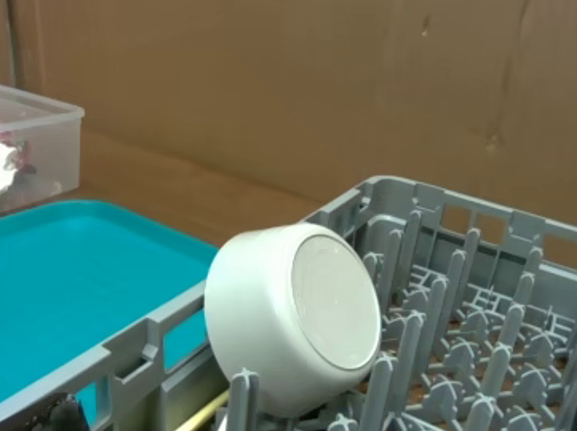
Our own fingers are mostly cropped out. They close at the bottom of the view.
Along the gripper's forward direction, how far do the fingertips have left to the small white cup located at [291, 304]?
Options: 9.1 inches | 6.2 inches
6.2 inches
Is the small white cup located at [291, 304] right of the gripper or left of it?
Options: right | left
left
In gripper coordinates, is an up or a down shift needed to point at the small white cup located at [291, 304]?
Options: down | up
down
